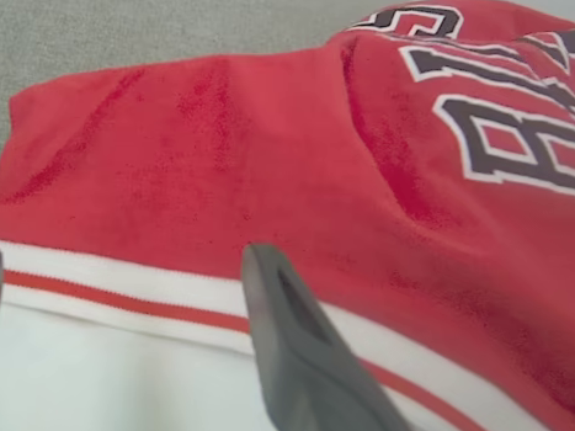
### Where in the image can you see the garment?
435,147

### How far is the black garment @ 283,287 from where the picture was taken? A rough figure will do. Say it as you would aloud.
No black garment in this image

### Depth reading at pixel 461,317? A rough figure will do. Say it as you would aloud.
Sixteen centimetres

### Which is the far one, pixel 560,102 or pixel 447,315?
Pixel 560,102

